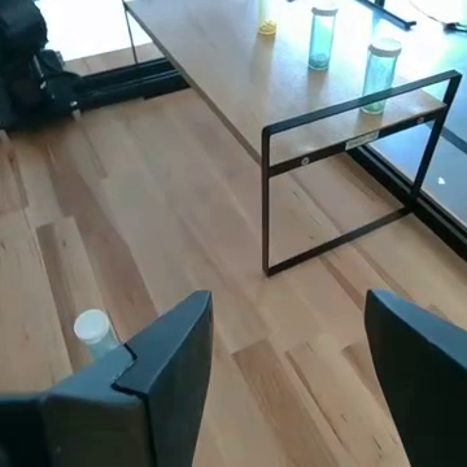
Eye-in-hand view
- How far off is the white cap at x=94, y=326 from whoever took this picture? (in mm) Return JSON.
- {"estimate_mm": 335}
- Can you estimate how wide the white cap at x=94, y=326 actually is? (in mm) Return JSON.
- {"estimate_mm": 26}
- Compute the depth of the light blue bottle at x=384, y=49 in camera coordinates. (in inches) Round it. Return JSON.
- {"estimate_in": 14}
